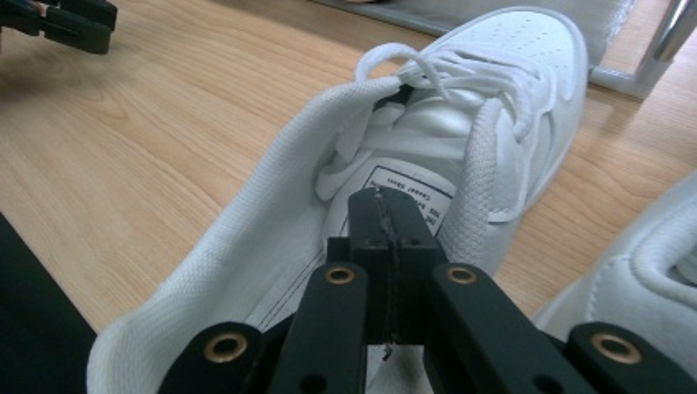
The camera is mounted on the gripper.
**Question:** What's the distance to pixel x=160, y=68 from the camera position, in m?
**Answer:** 0.307m, roughly.

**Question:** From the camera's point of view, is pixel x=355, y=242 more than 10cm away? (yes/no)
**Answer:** No

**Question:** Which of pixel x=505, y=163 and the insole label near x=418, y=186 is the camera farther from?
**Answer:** I think the insole label near x=418, y=186.

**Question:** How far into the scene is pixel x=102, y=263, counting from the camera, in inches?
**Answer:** Roughly 7.9in from the viewpoint.

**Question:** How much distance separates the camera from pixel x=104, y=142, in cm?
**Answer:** Depth: 26.0cm.

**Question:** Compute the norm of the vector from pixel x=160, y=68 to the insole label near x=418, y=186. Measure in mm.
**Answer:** Roughly 274mm in a straight line.

